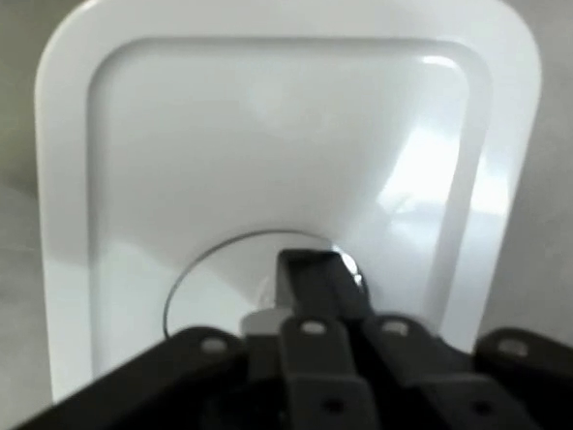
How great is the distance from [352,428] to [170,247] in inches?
3.35

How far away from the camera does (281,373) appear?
0.375ft

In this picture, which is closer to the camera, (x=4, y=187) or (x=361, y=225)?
(x=361, y=225)

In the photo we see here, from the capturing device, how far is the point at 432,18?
0.15 meters

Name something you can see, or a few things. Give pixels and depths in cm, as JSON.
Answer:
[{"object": "round button", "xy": [212, 292], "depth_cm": 17.6}]

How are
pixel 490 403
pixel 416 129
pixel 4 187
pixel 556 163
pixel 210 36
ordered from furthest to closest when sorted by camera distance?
pixel 556 163
pixel 4 187
pixel 416 129
pixel 210 36
pixel 490 403

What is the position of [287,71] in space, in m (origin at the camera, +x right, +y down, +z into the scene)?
(0.000, -0.031, 0.155)

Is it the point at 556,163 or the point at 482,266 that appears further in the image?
the point at 556,163

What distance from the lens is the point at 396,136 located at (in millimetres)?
167

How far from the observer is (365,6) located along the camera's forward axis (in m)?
0.15

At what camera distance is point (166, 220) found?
0.17 meters

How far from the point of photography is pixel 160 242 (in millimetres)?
168

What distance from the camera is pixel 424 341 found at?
0.13 metres

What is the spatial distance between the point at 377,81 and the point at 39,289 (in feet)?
0.80

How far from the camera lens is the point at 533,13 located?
322 mm

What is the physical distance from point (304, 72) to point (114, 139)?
0.04 m

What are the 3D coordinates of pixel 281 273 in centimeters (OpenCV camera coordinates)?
(-0.1, 1.3, 16.2)
